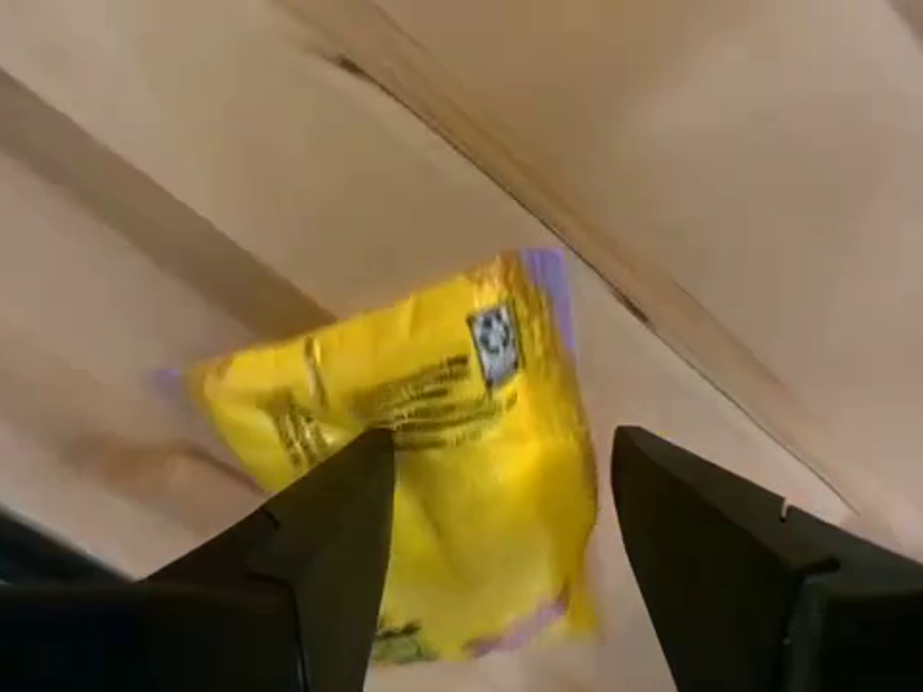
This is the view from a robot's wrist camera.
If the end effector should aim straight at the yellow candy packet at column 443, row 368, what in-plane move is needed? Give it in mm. Left by 12 millimetres; up by 18 millimetres.
